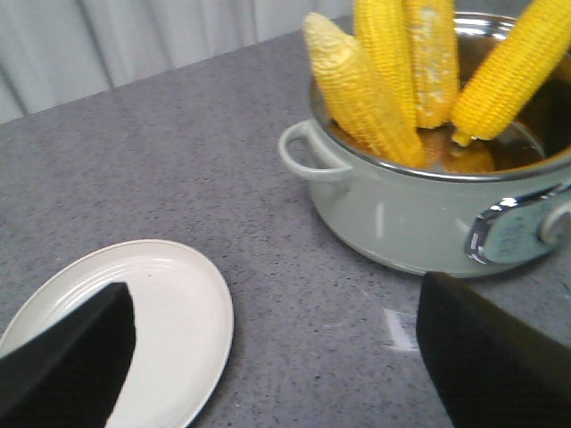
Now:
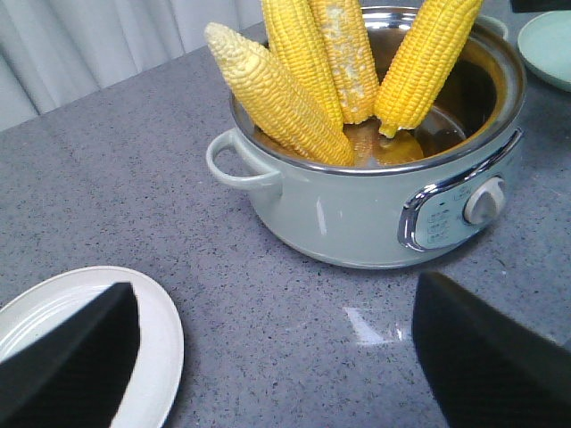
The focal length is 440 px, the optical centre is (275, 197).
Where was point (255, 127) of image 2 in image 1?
[331, 120]
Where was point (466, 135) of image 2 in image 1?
[545, 153]
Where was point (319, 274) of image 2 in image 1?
[371, 274]
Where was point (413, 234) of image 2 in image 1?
[481, 245]
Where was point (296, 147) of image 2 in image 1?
[369, 145]
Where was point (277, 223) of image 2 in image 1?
[336, 218]
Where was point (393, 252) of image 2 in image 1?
[454, 262]
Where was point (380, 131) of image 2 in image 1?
[453, 138]
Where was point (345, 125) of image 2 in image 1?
[417, 128]
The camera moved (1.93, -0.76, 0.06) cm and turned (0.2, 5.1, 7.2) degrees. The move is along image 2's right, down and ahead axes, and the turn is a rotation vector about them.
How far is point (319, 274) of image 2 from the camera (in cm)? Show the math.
Same point in image 1: (371, 274)
Lens distortion: small
With the camera's turn undone = (371, 274) rotated by (-0.2, -5.1, -7.2) degrees = (340, 264)
Disparity in x = 340 − 319 = 21 px
Pixels from centre = 340 − 275 = 65 px
Depth = (focal length × move right − pixels from centre × move ahead) ÷ disparity = (440 × 1.93 − 65 × 0.06) ÷ 21 = (849.2 − 3.9) ÷ 21 = 845.3 ÷ 21 = 40.3 cm
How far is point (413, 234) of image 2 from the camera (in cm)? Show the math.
Same point in image 1: (481, 245)
Lens distortion: small
With the camera's turn undone = (481, 245) rotated by (-0.2, -5.1, -7.2) degrees = (439, 222)
Disparity in x = 439 − 413 = 26 px
Pixels from centre = 439 − 275 = 164 px
Depth = (focal length × move right − pixels from centre × move ahead) ÷ disparity = (440 × 1.93 − 164 × 0.06) ÷ 26 = (849.2 − 9.84) ÷ 26 = 839.36 ÷ 26 = 32.3 cm
